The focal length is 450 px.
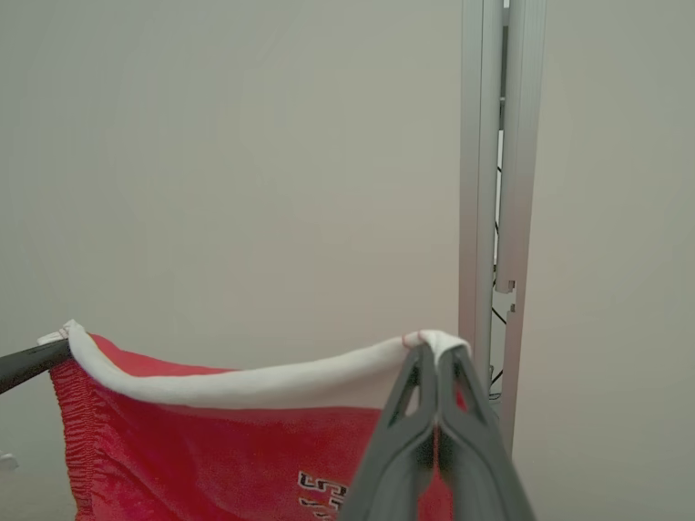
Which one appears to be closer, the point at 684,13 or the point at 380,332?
the point at 684,13

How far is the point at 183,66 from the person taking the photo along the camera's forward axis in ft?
1.724

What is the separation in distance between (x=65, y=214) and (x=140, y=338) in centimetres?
18.5

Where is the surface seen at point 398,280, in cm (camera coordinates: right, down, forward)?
(5.3, 2.2, 46.8)

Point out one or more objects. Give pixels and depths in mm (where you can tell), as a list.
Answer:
- aluminium post [520, 181]: 401 mm
- garment [212, 462]

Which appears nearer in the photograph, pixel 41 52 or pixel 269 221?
pixel 269 221

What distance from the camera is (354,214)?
18.67 inches

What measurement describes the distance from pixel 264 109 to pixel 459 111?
204 millimetres

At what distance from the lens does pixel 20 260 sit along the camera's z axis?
705 millimetres

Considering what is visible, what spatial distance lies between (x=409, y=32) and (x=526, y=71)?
112mm

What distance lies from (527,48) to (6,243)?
0.724 metres

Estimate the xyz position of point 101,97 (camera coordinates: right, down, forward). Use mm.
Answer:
(-280, -187, 581)

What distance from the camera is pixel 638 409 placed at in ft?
1.269

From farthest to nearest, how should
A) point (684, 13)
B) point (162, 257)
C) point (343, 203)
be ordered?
point (162, 257) > point (343, 203) > point (684, 13)

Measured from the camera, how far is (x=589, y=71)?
35.6 centimetres

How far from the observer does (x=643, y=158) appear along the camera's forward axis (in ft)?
1.143

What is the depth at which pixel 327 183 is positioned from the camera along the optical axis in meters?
0.480

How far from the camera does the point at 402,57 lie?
0.422 m
